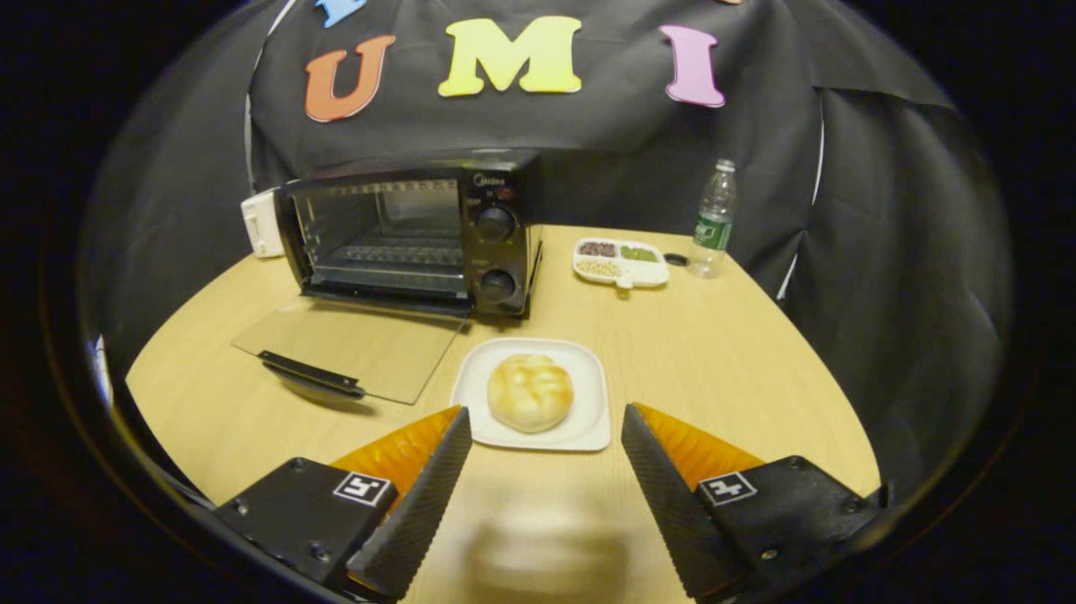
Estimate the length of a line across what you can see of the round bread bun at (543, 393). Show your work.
Actual span ≈ 7.5 cm
Opposite edges: (487, 393), (574, 393)
Span in the image = 574 - 487 = 87 px
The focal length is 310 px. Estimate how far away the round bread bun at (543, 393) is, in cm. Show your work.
Distance = focal length * actual span / span in the image = 310 * 7.5 / 87 = 26.7 cm
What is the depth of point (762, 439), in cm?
21.8
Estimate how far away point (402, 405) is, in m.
0.265
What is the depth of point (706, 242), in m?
0.468
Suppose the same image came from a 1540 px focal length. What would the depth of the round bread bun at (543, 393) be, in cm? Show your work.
Distance = focal length * actual span / span in the image = 1540 * 7.5 / 87 = 132.8 cm
